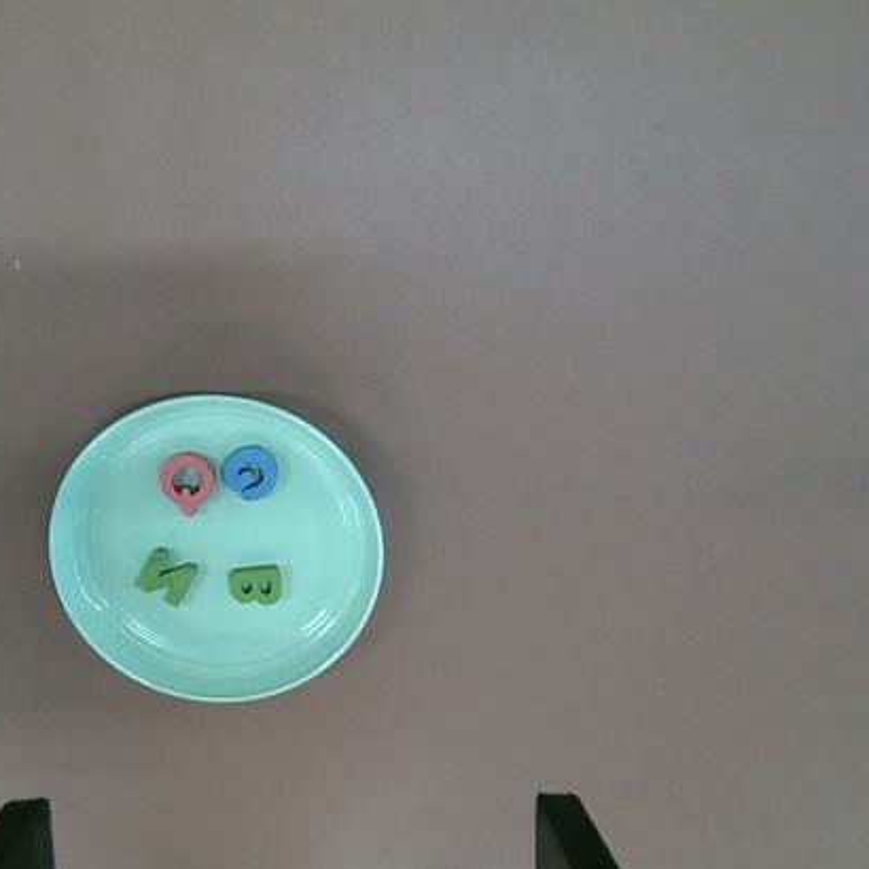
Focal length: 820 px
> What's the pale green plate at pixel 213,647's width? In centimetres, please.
I'd put it at 19.8 cm.
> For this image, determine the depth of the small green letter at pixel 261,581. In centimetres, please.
About 51.5 cm.
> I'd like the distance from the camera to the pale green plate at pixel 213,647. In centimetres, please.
Approximately 52.8 cm.
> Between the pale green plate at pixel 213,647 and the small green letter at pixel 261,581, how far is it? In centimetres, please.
It's about 5.6 cm.
